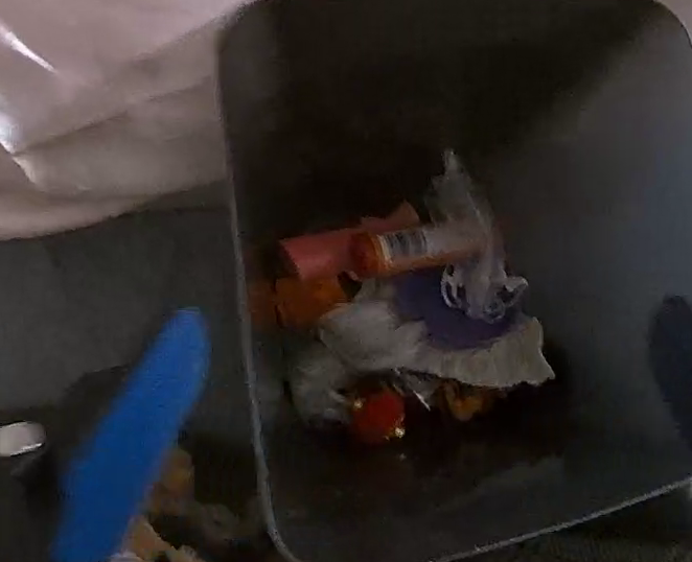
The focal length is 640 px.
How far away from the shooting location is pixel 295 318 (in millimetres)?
398

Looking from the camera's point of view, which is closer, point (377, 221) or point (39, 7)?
point (39, 7)

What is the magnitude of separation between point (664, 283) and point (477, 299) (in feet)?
0.455

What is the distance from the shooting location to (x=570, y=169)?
0.332m

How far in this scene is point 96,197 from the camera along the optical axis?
0.276 metres

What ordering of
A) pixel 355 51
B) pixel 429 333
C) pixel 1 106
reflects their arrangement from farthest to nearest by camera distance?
pixel 429 333 → pixel 355 51 → pixel 1 106

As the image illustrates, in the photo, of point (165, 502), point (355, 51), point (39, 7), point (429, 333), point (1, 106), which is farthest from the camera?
point (429, 333)

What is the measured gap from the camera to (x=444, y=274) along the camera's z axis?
0.402 meters

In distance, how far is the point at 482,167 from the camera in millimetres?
385

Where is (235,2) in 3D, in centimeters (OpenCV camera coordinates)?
(-3.8, -8.9, 19.5)

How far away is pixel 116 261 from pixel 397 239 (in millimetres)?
169

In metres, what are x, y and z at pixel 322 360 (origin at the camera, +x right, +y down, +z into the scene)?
(-0.015, 0.049, 0.391)

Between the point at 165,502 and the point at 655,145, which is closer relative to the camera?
the point at 655,145

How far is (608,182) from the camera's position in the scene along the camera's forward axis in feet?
0.999

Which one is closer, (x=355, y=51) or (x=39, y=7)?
(x=39, y=7)

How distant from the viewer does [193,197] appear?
312mm

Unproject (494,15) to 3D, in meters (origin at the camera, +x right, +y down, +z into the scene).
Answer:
(0.057, -0.101, 0.227)

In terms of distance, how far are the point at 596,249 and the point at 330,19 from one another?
0.194 metres

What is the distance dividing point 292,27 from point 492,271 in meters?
0.232

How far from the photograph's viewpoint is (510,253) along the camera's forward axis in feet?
1.336

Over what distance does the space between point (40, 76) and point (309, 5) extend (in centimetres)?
9.7

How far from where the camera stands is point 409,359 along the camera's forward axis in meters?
0.386

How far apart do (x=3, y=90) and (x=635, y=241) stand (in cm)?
28.1
